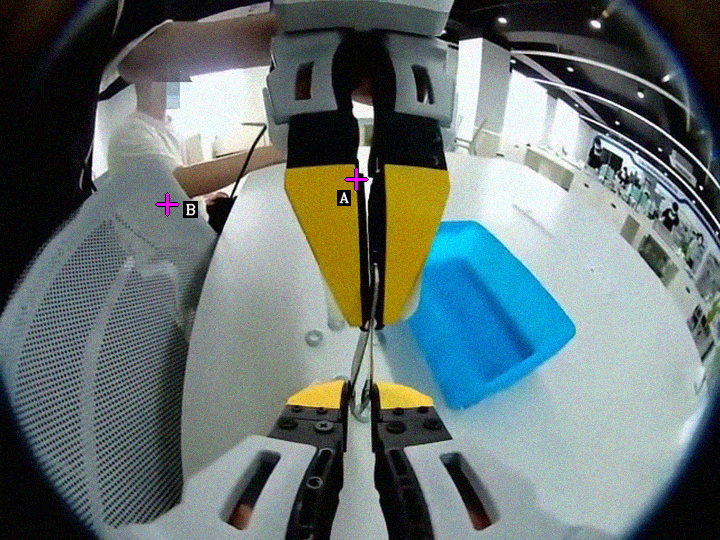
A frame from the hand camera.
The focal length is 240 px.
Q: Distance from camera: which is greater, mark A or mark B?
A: Mark B
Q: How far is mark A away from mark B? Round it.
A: 11 inches
